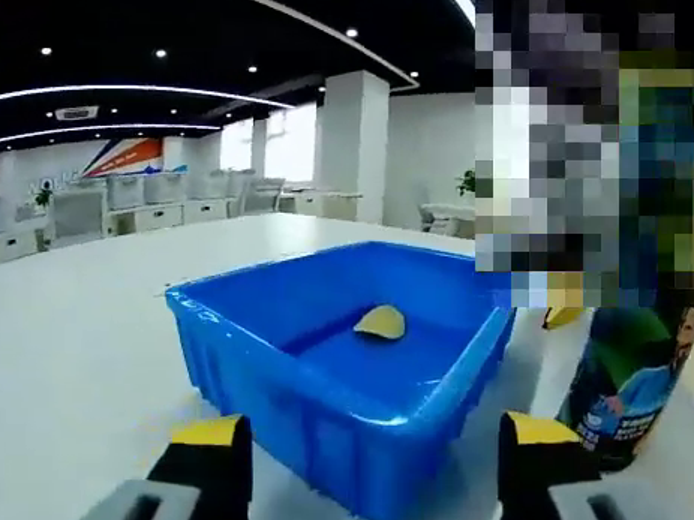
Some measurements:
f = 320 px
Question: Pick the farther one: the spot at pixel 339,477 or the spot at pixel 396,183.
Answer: the spot at pixel 396,183

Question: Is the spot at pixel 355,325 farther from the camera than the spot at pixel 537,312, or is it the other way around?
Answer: the spot at pixel 537,312

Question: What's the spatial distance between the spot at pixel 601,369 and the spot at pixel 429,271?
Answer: 0.194 metres

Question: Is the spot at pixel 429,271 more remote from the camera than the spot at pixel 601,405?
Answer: yep

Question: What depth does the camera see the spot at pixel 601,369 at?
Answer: 0.108 metres

